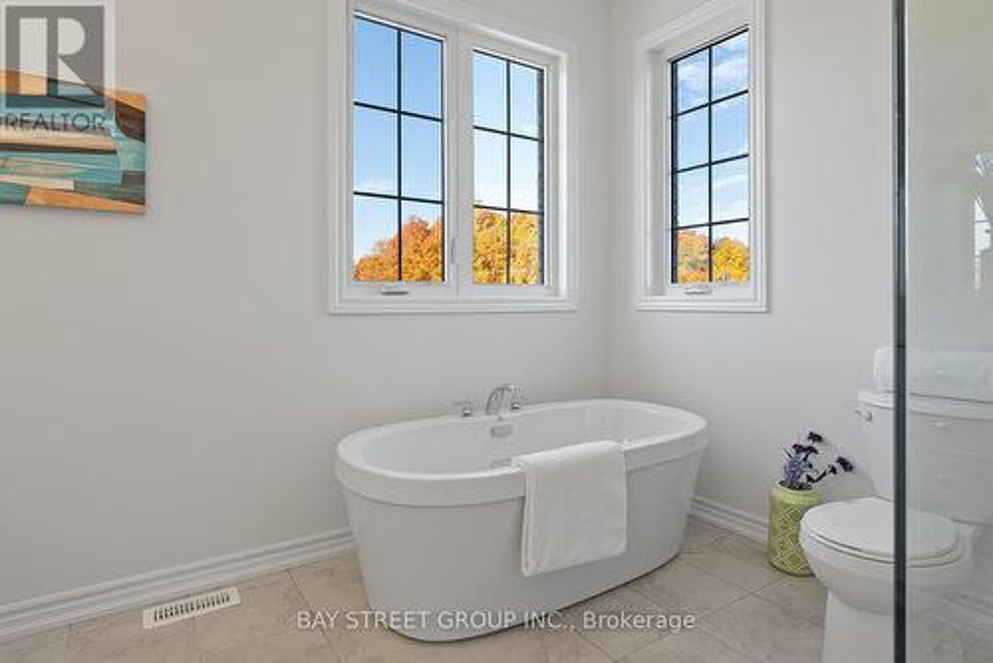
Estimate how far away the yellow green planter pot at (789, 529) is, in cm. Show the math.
Opposite edges: (796, 489), (786, 573)
Actual size ≈ 33.4 cm
Size in the image = √((796 − 786)² + (573 − 489)²) = 85 px
Focal length ≈ 540 px
Depth = focal length × actual size / size in the image = 540 × 33.4 / 85 = 212.2 cm
